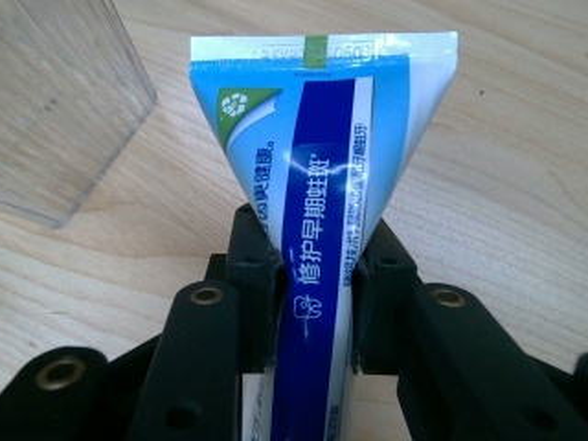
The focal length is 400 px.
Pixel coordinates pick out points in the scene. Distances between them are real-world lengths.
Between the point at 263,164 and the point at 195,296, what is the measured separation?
27 mm

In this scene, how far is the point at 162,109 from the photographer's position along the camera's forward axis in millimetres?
184

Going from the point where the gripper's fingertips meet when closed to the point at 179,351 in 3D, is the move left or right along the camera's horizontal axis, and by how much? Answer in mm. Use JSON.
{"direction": "left", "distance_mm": 18}

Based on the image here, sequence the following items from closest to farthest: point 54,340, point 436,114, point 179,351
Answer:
point 179,351 → point 54,340 → point 436,114

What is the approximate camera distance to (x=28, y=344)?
15.8 cm

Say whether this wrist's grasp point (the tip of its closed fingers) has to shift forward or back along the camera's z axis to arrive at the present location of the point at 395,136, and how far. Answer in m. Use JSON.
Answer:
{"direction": "back", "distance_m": 0.039}

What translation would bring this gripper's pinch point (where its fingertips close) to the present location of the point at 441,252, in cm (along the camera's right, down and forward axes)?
(5.8, 0.7, 5.3)

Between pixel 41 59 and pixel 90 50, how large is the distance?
0.78 inches

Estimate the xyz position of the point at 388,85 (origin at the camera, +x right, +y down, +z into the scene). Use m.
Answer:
(0.017, -0.024, 0.072)

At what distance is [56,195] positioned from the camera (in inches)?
6.09

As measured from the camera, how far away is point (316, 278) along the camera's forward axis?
0.254ft

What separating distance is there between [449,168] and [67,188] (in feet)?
0.528

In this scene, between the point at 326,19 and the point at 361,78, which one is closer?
the point at 361,78

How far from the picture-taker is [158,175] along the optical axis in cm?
17.5

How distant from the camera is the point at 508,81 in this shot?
18.5cm

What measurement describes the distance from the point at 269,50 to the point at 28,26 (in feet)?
0.265

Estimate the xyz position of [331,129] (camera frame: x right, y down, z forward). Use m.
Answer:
(0.007, -0.016, 0.072)

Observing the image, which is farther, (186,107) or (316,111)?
(186,107)

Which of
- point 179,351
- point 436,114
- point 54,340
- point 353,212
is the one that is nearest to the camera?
point 179,351

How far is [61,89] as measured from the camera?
0.129 m

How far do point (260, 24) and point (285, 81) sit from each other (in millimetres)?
143

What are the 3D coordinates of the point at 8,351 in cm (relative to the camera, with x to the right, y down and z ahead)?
(-11.8, 5.4, 15.7)

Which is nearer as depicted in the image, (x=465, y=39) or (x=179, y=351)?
(x=179, y=351)

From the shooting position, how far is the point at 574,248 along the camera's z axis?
16.6 centimetres

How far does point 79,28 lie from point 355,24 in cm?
12.5

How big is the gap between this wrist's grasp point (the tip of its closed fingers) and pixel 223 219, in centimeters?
6.7

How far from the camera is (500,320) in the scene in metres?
0.159
